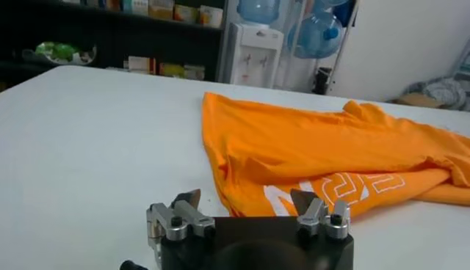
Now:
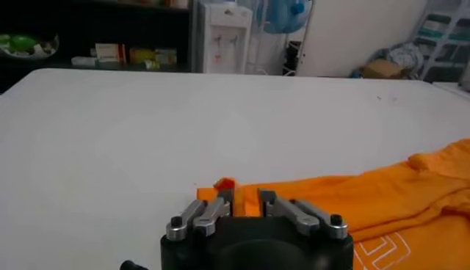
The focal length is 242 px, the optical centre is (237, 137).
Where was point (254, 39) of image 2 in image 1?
[283, 62]
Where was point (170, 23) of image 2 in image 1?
[201, 41]
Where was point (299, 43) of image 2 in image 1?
[330, 70]
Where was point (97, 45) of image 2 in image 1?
[130, 57]
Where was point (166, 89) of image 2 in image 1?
[189, 95]
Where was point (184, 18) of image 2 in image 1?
[216, 37]
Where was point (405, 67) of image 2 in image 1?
[445, 102]
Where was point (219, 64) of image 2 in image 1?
[247, 84]
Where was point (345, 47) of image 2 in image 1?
[377, 77]
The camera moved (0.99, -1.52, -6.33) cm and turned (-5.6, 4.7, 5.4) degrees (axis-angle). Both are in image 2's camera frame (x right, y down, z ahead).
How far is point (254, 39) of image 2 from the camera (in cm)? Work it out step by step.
Match in image 1: (283, 62)
Lens distortion: small
Corrected for the turn = (283, 62) rotated by (5.6, -4.7, -5.4) degrees = (255, 33)
Disparity in y = 33 - 39 = -6 px, too small to triangulate
Depth ~ 195.3 cm
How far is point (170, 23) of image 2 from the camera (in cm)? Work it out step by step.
Match in image 1: (201, 41)
Lens distortion: small
Corrected for the turn = (201, 41) rotated by (5.6, -4.7, -5.4) degrees = (168, 16)
Disparity in y = 16 - 23 = -7 px, too small to triangulate
Depth ~ 167.6 cm
